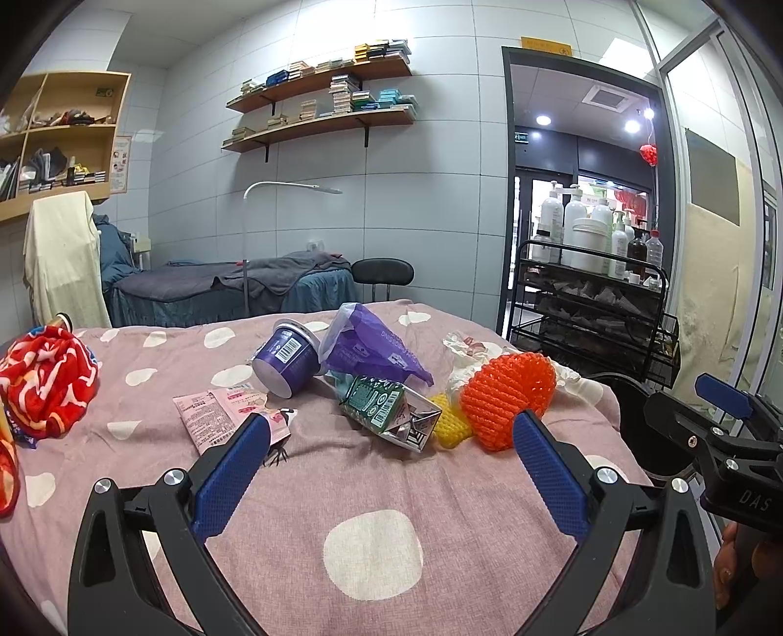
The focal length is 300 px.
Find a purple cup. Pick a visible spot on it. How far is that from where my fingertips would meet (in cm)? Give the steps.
Where the fingertips would meet: at (392, 406), depth ~ 13.1 cm
Purple cup: at (286, 359), depth ~ 32.1 cm
Forward = object depth - fingertip depth = 32.1 - 13.1 = 19.0 cm
Right of the fingertips ~ -11.9 cm
Down from the fingertips ~ 0.1 cm
Distance = sqrt(forward**2 + right**2 + down**2) = sqrt(19.0**2 + (-11.9)**2 + 0.1**2) = 22.4 cm
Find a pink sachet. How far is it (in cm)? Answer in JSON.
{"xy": [222, 411], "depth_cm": 26.3}
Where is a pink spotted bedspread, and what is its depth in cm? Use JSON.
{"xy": [372, 538], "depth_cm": 15.9}
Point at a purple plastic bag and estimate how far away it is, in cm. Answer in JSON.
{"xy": [364, 350], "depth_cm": 33.8}
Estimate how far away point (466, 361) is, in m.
0.30
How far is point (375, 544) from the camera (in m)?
0.15
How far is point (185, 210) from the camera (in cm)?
191.8
